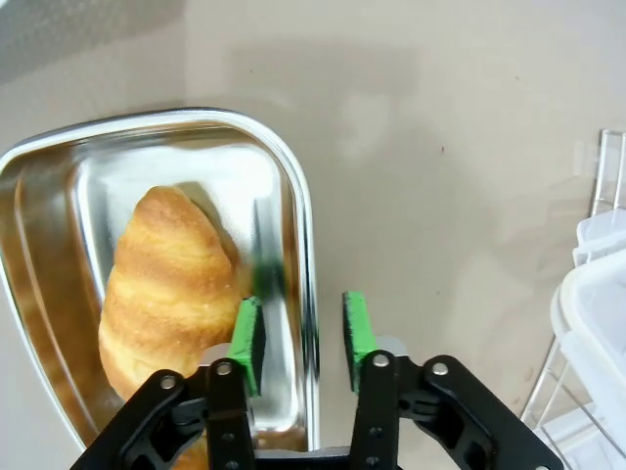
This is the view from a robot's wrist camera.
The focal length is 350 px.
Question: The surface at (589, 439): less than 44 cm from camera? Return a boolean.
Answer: true

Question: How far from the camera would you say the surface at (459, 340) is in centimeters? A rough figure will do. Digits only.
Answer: 18

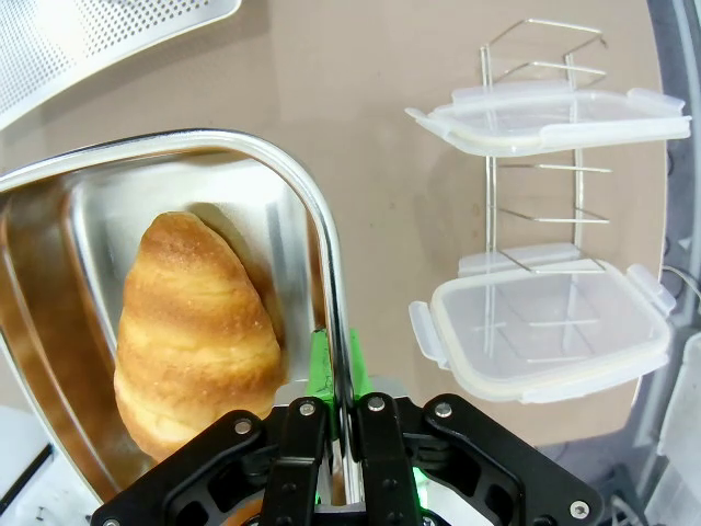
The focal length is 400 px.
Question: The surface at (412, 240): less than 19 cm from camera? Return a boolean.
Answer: false

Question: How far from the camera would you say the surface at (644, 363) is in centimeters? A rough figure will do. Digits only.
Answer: 22

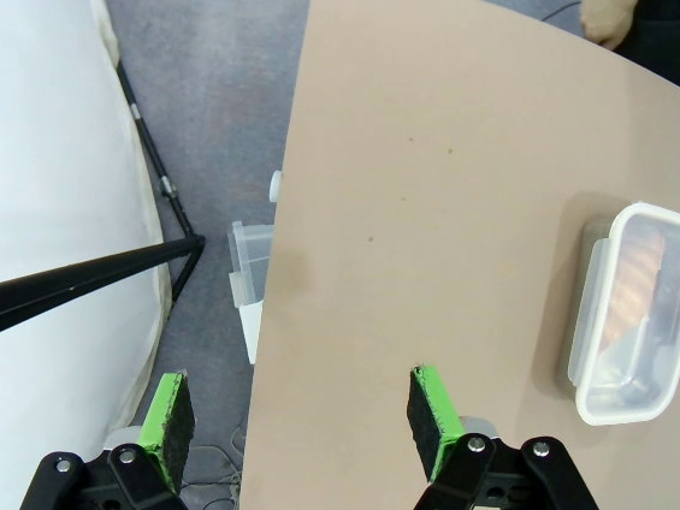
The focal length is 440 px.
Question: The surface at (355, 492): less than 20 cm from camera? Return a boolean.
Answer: false

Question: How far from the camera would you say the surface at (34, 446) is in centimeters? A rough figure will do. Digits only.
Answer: 54

